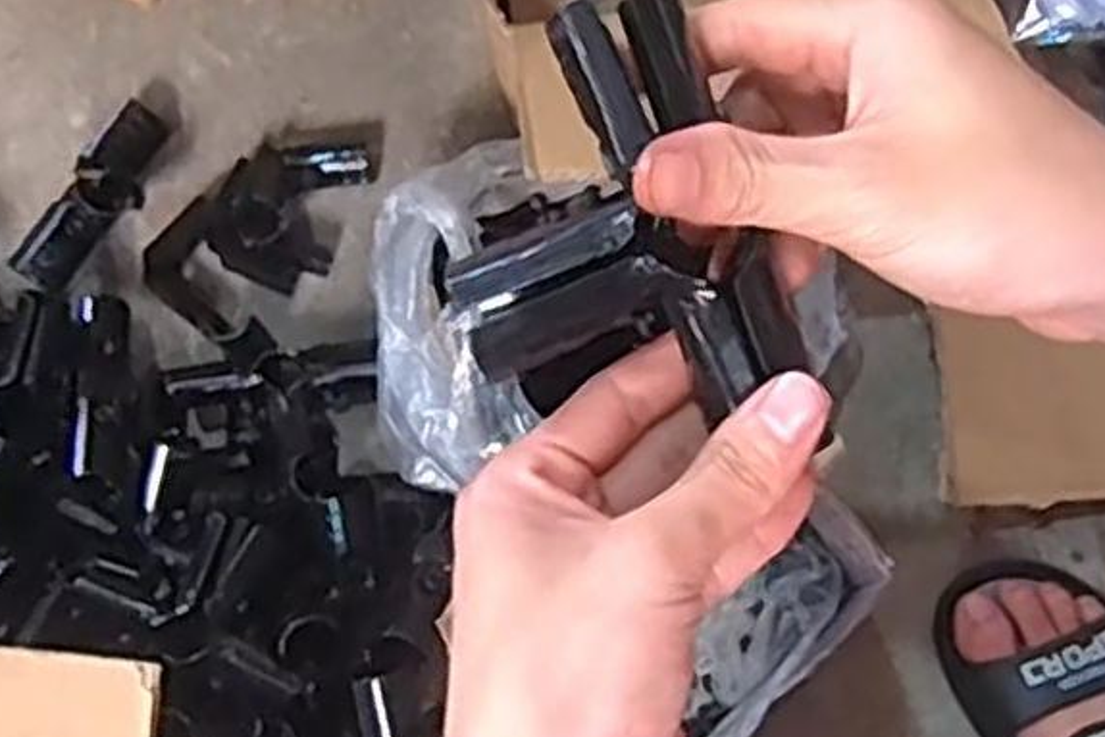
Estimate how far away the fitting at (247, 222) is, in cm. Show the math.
Endpoints: (173, 312), (380, 130)
True size ≈ 17.3 cm
Size in the image = sqrt((380 - 173)^2 + (312 - 130)^2) = 276 px
Focal length ≈ 1310 px
Depth = focal length * true size / size in the image = 1310 * 17.3 / 276 = 82.1 cm
